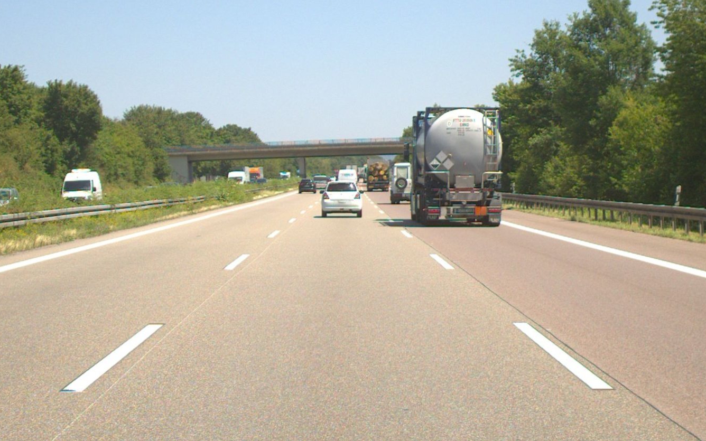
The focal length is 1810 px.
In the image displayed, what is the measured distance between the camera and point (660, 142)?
77008 millimetres

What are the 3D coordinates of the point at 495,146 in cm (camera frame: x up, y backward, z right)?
(237, -5802, 458)

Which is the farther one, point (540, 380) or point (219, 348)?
point (219, 348)

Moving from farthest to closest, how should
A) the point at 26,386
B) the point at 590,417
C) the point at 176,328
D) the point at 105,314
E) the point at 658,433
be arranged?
1. the point at 105,314
2. the point at 176,328
3. the point at 26,386
4. the point at 590,417
5. the point at 658,433

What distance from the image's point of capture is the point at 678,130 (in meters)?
73.4

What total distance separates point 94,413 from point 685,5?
52766mm

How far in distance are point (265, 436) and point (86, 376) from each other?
3672 mm

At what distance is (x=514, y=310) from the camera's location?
20.8m

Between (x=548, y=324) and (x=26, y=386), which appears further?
(x=548, y=324)

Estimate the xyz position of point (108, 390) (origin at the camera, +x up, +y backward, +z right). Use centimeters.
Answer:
(-120, -1290, -174)

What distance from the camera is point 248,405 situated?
12032mm

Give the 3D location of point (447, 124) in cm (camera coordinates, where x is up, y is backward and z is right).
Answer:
(309, -5882, 307)

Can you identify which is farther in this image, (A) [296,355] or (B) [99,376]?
(A) [296,355]

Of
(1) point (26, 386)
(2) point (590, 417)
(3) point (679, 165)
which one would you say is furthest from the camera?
(3) point (679, 165)

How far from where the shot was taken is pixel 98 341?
659 inches

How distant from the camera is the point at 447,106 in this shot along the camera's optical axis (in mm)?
58824

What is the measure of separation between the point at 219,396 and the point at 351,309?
8.51 meters

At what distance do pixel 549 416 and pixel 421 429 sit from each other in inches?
35.4

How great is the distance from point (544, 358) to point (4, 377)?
450cm

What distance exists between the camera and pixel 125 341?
1683 centimetres

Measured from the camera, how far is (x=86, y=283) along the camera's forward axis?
26.1 metres

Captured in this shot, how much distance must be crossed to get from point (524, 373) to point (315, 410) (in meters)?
2.76

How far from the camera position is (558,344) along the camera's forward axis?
54.4ft
